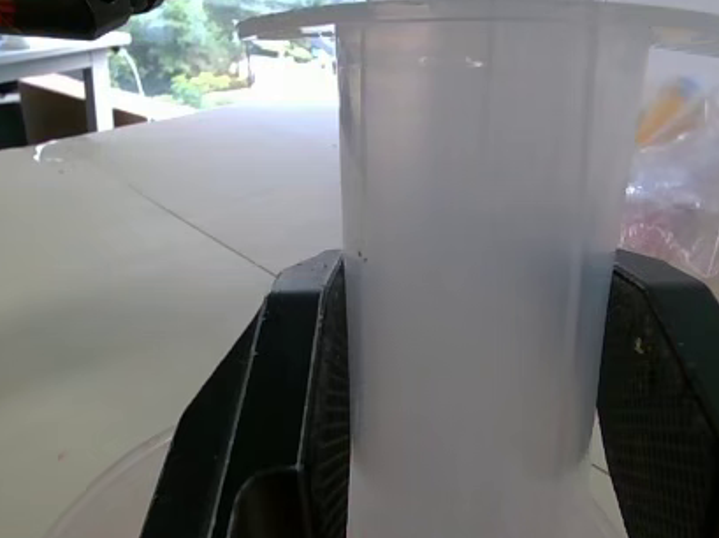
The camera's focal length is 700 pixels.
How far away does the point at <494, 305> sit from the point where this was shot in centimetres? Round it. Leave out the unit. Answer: 8
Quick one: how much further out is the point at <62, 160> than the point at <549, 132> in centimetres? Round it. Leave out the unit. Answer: 49
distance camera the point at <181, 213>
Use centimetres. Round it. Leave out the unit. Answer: 48
